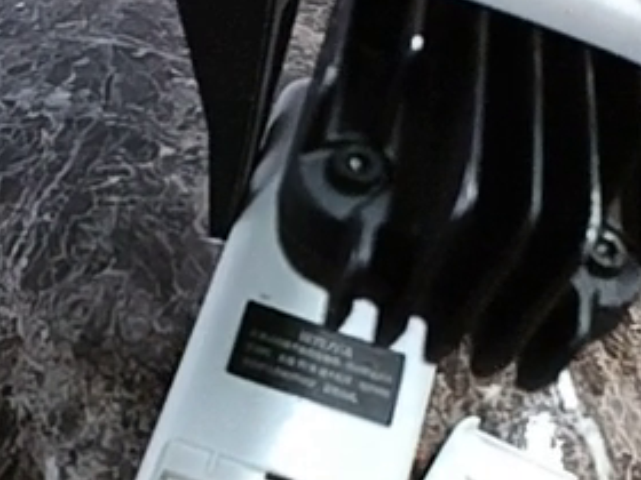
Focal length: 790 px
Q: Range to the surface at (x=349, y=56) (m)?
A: around 0.067 meters
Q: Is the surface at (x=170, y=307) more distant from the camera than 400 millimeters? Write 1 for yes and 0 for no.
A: 0
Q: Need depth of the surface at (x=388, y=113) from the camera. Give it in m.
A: around 0.066 meters
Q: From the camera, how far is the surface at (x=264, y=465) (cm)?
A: around 15.3 centimeters
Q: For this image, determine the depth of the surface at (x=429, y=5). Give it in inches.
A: around 2.6 inches
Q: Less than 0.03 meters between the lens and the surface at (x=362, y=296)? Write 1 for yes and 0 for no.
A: 0
